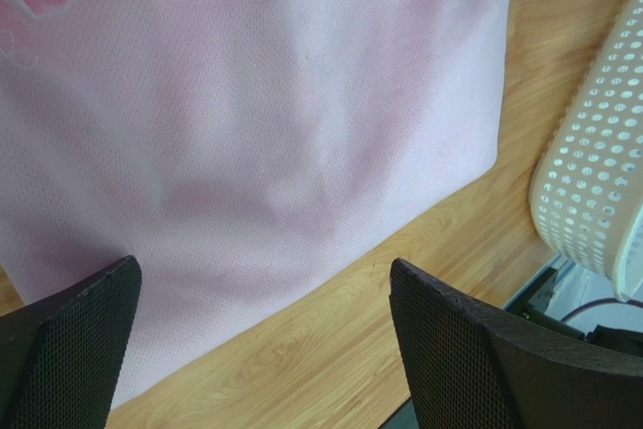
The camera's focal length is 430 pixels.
To slip past the white perforated basket at (x=608, y=190) without contact, should the gripper travel along the left or right part of the frame?
left
Splitting the image down the middle and listing items per half, on which half's list, left or right, does the pink cloth at (x=207, y=120) not appear?
right
